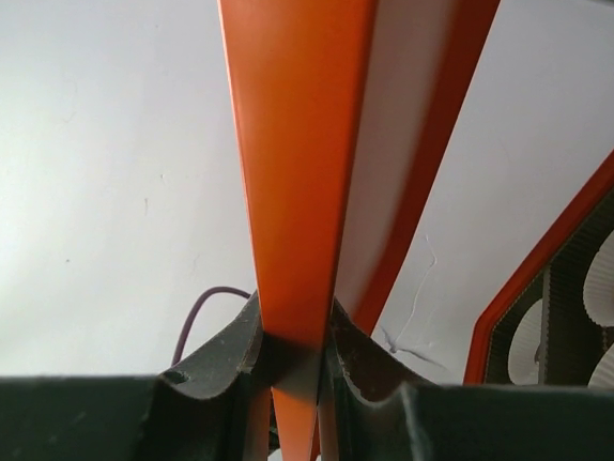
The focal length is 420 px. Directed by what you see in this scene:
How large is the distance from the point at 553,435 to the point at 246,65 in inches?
2.20

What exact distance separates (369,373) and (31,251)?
798mm

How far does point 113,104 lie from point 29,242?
0.293 m

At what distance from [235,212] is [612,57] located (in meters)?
0.473

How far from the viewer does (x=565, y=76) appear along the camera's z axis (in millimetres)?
449

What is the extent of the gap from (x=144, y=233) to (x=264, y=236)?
604 millimetres

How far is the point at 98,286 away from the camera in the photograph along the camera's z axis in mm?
681

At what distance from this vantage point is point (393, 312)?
551mm

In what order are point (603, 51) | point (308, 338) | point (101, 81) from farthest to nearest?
point (101, 81)
point (603, 51)
point (308, 338)

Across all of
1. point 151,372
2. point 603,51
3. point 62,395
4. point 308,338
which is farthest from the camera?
point 151,372

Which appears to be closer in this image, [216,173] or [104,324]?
[216,173]

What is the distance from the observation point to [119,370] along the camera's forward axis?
0.698 m

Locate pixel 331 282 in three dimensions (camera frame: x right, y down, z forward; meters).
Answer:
(0.005, 0.011, 0.090)

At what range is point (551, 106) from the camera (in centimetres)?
45.7

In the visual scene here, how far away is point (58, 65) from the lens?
63.2 centimetres

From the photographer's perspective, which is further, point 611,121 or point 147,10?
point 147,10

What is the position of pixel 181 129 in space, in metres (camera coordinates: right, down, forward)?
(-0.177, -0.142, 0.593)

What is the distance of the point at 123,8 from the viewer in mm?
585

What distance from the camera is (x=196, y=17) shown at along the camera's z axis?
558 millimetres

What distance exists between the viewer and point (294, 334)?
0.107 m

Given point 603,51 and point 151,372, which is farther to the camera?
point 151,372

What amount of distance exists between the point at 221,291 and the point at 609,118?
0.525 m

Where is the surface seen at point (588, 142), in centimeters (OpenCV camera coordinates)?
(30.7, -9.6, 45.2)
